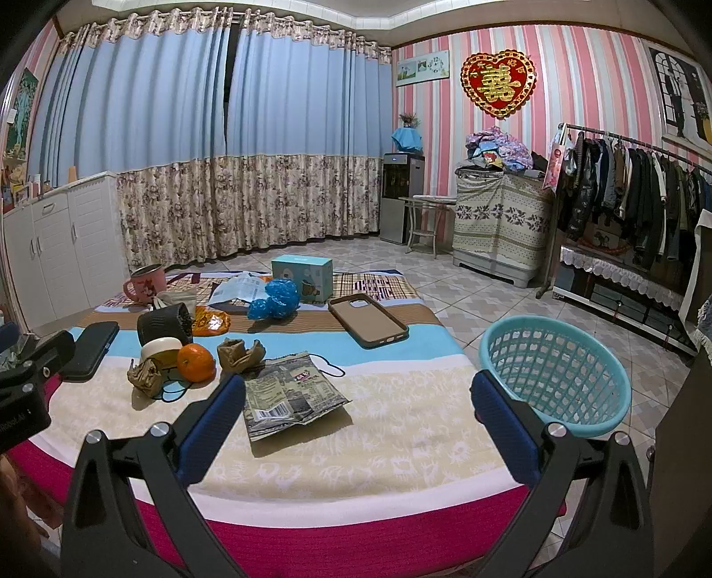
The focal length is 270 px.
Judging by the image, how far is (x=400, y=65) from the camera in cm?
253.0

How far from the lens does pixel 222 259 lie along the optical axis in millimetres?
2338

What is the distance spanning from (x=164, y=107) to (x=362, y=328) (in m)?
2.516

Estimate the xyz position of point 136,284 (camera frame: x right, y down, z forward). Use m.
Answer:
(-0.438, -0.014, 0.414)

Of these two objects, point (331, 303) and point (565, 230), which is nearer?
point (331, 303)

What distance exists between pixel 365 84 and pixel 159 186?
2458mm

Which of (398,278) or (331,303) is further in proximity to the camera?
(398,278)

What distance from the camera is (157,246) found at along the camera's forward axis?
189.6 centimetres

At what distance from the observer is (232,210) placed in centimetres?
222.8

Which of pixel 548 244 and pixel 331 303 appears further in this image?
pixel 548 244

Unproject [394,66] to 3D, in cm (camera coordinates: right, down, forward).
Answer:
(46.9, -287.1, 260.5)

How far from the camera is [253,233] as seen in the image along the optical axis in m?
2.486

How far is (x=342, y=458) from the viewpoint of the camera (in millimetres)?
202

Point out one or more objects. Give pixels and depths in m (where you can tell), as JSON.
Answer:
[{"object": "teal box", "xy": [303, 278], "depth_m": 0.487}, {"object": "crumpled blue plastic bag", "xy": [276, 300], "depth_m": 0.414}, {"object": "brown phone case", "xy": [367, 318], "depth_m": 0.433}, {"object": "orange wrapper", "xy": [212, 323], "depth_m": 0.382}, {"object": "teal mesh basket", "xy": [556, 378]}, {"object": "empty silver snack wrapper", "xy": [289, 391], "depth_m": 0.256}]

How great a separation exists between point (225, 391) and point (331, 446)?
0.161 m

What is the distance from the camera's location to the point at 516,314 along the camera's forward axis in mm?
1495

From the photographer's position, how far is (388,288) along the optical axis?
1.811ft

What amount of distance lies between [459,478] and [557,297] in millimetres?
2136
